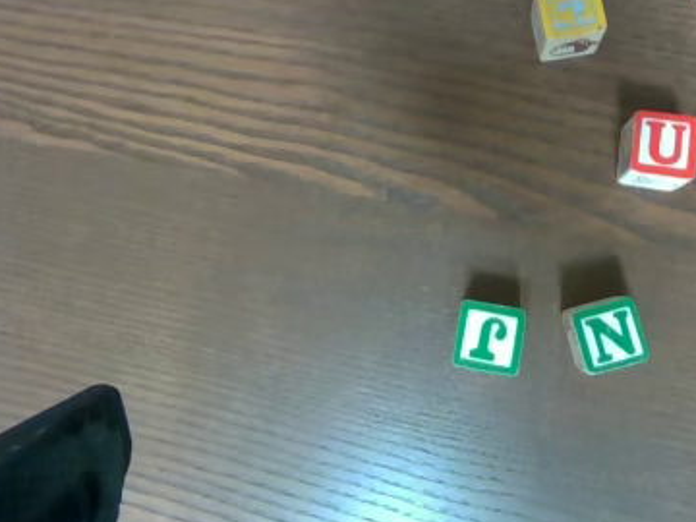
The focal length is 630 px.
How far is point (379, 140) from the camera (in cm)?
33.5
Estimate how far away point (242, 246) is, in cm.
33.0
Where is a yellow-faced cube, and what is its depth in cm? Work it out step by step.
Position in the image: (567, 10)
Opposite edges: (532, 24), (605, 11)
Span in the image = √((605 - 532)² + (24 - 11)²) = 74 px
Real span ≈ 3.5 cm
Distance from the camera = focal length × real span / span in the image = 630 × 3.5 / 74 = 29.8 cm
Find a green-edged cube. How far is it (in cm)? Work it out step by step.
Position in the image: (493, 323)
Opposite edges: (485, 372), (495, 303)
Span in the image = √((495 - 485)² + (372 - 303)²) = 70 px
Real span ≈ 3.1 cm
Distance from the camera = focal length × real span / span in the image = 630 × 3.1 / 70 = 27.9 cm
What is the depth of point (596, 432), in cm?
30.4
